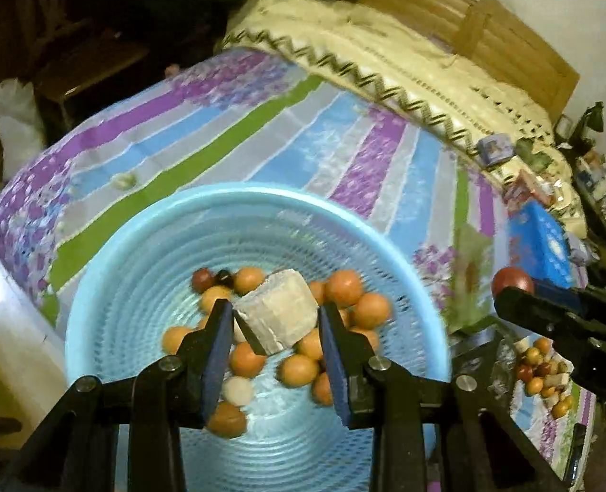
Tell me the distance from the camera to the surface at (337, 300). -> Looks like 0.331 m.
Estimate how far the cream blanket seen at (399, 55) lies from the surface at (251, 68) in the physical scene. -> Around 0.562 m, point to point.
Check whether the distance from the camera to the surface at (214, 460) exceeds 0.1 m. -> Yes
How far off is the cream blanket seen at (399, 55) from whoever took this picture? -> Roughly 0.848 m.
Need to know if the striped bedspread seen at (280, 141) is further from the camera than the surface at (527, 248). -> Yes
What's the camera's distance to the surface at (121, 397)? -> About 0.064 m.
